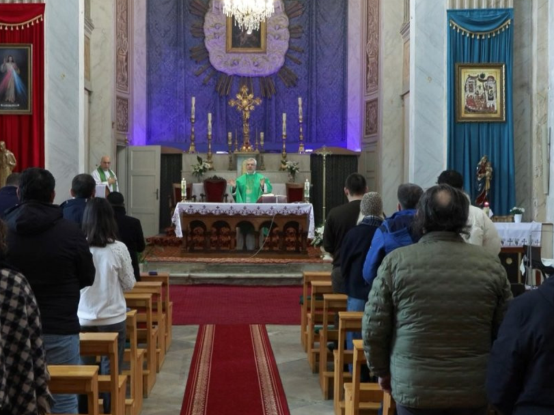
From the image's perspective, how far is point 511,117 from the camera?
12.2 meters

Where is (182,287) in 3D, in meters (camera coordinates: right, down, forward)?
(-1.47, 1.24, 12.02)

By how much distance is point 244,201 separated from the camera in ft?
51.0

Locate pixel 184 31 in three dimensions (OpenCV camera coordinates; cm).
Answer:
(-252, -477, 2102)

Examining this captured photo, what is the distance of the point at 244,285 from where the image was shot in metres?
12.2

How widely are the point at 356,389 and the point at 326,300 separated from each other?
2070 millimetres

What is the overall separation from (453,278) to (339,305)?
3.67 meters

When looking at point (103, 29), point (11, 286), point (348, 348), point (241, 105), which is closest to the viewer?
point (11, 286)

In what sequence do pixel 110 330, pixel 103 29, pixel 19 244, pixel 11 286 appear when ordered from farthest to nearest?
pixel 103 29 > pixel 110 330 > pixel 19 244 > pixel 11 286

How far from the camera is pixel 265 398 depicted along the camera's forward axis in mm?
6171

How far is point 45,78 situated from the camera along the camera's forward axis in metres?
12.3

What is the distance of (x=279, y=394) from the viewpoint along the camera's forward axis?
6306 mm

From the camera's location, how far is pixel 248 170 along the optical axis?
50.7 ft

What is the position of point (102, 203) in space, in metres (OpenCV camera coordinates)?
(-1.14, -0.03, 5.06)

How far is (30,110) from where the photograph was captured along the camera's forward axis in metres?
12.2

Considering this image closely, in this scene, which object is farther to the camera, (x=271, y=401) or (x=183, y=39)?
(x=183, y=39)

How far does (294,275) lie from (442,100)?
369 centimetres

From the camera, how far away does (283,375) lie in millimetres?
6955

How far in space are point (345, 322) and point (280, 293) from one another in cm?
611

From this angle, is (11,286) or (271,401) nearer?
(11,286)

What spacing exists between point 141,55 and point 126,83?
1.45m

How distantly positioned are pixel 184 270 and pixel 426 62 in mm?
5207

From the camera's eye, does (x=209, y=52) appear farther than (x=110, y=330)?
Yes
